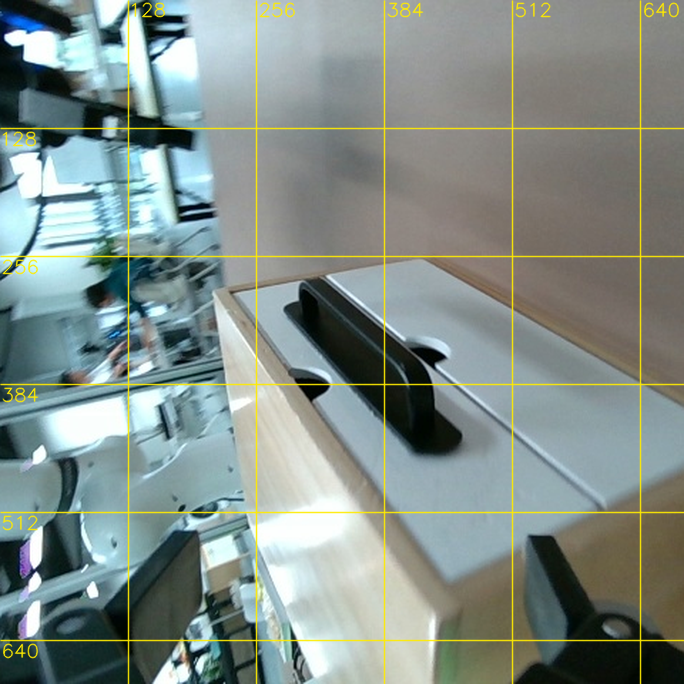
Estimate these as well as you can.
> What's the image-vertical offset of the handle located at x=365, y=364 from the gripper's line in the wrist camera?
2.9 cm up.
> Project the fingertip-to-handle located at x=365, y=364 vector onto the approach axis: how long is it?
16.4 cm.
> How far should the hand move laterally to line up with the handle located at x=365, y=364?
1.0 cm left.
